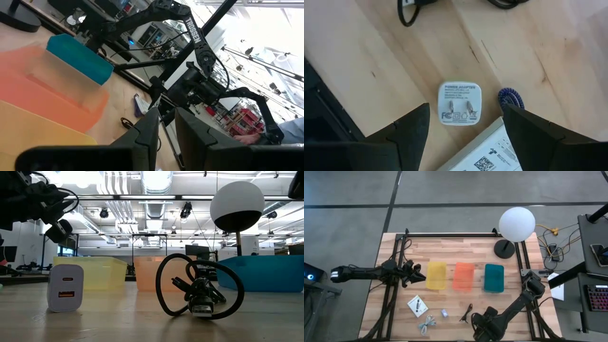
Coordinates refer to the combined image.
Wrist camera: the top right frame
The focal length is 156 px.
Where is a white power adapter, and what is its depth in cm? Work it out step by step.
Location: (459, 103)
Edge pixels: (459, 81), (459, 125)
Span in pixels = 125 − 81 = 44 px
Actual span ≈ 4.0 cm
Distance from the camera = focal length × actual span ÷ span in pixels = 156 × 4.0 ÷ 44 = 14.2 cm
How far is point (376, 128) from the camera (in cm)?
14.8
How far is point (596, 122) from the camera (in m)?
0.163
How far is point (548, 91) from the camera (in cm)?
15.5
